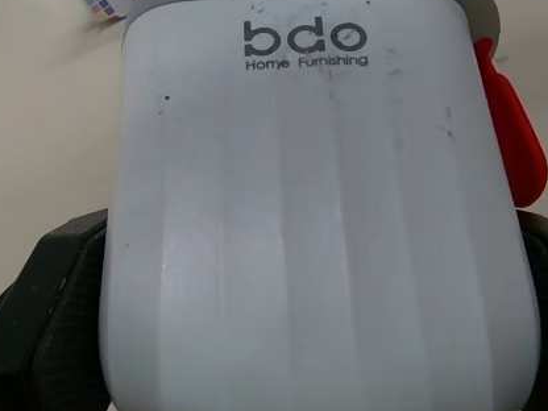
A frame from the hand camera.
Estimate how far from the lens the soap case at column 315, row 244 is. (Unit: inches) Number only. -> 2.6
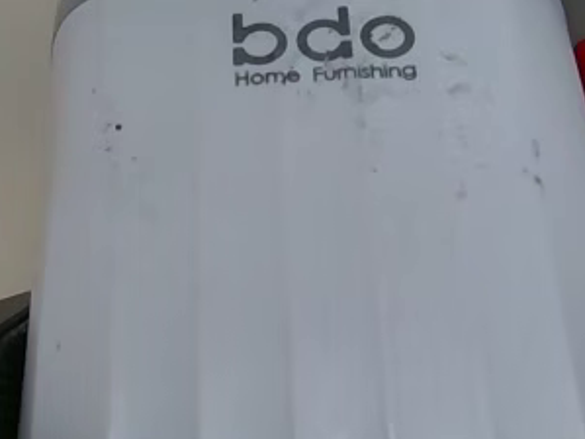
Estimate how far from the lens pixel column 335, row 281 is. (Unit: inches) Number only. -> 2.7
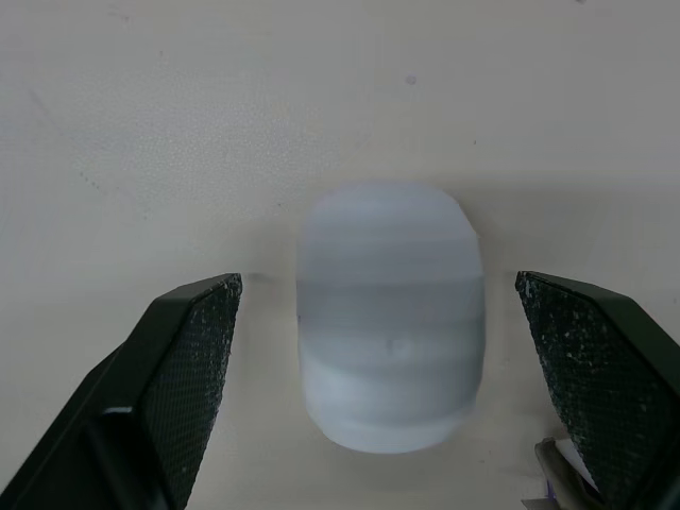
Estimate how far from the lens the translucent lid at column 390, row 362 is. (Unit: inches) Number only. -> 3.4
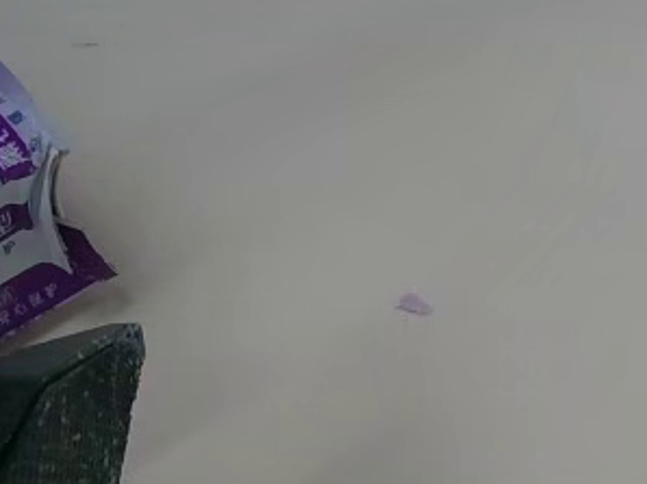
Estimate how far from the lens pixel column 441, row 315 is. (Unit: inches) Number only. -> 7.0
